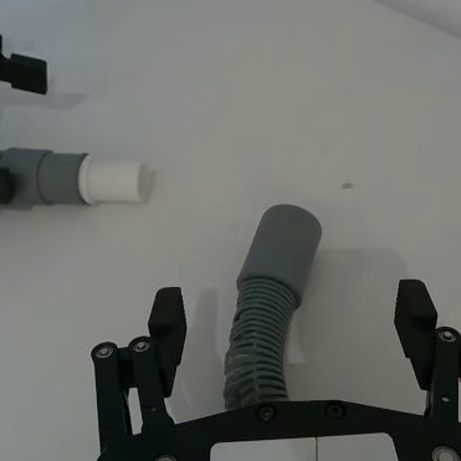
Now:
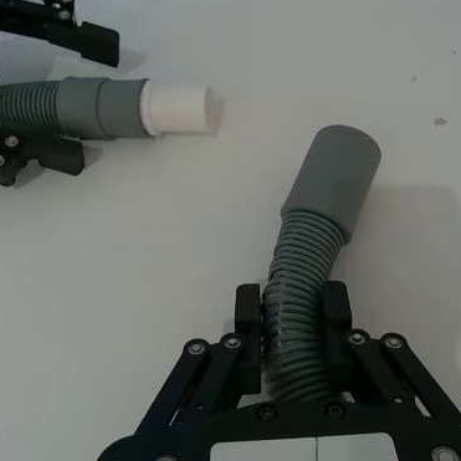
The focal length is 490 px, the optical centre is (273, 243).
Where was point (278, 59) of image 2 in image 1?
[205, 138]
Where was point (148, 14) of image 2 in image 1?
[89, 96]
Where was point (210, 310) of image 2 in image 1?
hidden
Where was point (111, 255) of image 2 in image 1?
[44, 311]
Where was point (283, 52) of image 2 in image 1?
[210, 133]
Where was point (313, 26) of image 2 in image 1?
[236, 112]
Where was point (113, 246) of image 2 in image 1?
[47, 303]
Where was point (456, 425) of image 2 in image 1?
on the gripper
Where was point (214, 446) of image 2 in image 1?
on the gripper
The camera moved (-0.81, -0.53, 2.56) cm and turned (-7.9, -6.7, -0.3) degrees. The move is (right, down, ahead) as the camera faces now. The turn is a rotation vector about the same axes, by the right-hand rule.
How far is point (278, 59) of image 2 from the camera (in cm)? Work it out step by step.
Same point in image 1: (205, 138)
Lens distortion: small
Without the rotation = (205, 138) rotated by (7.9, 6.7, 0.3) degrees = (262, 66)
Disparity in x = 262 − 278 = -16 px
Pixels from centre = 262 − 273 = -11 px
Depth = (focal length × move right − pixels from centre × move ahead) ÷ disparity = (490 × (-0.81) − (-11) × 2.56) ÷ (-16) = (-396.9 − (-28.16)) ÷ (-16) = -368.74 ÷ (-16) = 23.0 cm
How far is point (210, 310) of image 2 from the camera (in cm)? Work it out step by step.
Same point in image 1: hidden, so can't triangulate
Estimated depth ≈ 17.6 cm
